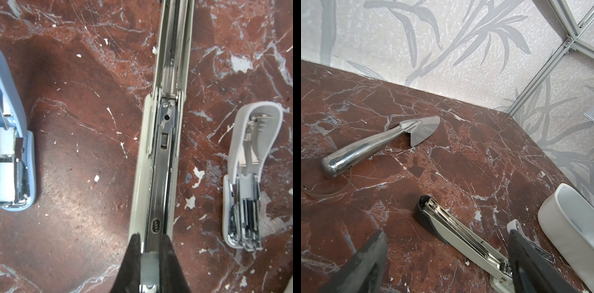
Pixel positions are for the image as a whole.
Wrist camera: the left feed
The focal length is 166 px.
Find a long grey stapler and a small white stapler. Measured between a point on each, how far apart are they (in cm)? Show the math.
Long grey stapler: at (160, 152), depth ~ 11.7 cm
Small white stapler: at (246, 177), depth ~ 13.1 cm
Gap in the image plane ~ 7.2 cm
Depth gap = 13.1 - 11.7 = 1.4 cm
Straight-line distance = sqrt(gap in the image plane**2 + depth gap**2) = sqrt(7.2**2 + 1.4**2) = 7.3 cm
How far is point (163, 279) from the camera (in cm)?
6.2
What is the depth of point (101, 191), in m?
0.139
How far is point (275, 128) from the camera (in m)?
0.114
